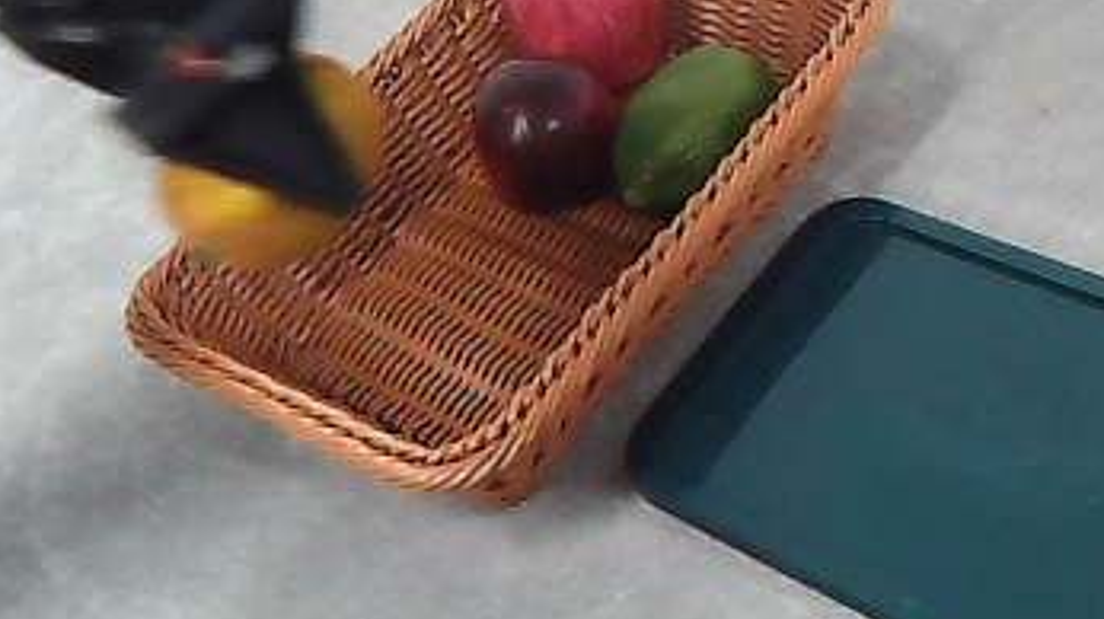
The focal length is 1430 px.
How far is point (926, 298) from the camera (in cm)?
55.1
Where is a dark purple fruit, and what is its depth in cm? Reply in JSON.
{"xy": [547, 132], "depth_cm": 56.6}
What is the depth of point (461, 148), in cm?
63.4
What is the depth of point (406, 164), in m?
0.619
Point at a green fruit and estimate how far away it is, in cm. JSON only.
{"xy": [693, 122], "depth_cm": 55.3}
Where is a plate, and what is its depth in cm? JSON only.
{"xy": [1076, 473], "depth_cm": 49.0}
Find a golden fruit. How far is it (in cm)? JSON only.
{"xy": [247, 224], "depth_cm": 46.2}
